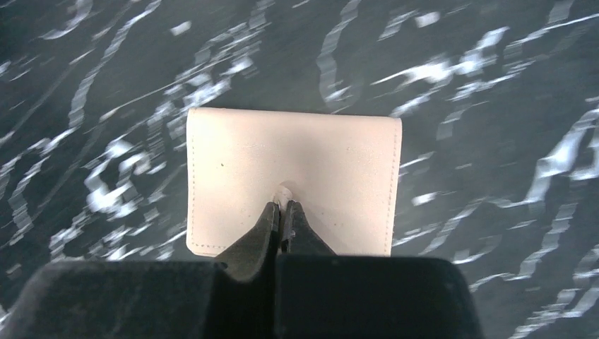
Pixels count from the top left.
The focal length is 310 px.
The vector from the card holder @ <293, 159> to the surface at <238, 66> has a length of 5.7 cm.
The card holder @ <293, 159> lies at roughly 15.7 cm from the camera.
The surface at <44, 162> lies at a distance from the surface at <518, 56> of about 26.0 cm.
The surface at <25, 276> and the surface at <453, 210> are 24.8 cm apart.
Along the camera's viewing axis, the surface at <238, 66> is 16.0 cm out.
